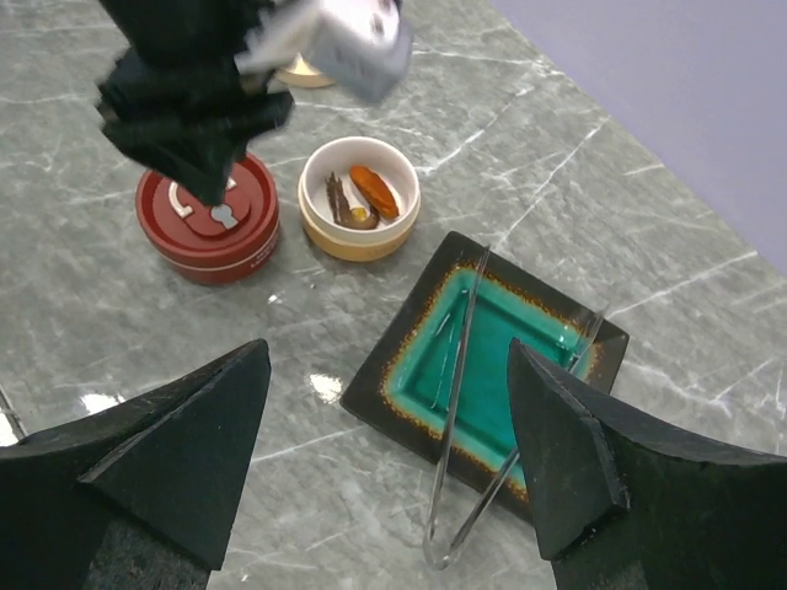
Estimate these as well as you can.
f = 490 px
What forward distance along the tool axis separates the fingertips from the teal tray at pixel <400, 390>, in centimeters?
12.3 centimeters

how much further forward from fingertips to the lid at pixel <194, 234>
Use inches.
8.3 inches

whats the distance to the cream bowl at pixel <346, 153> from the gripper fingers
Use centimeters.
36.6 centimeters

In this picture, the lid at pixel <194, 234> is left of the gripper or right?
left

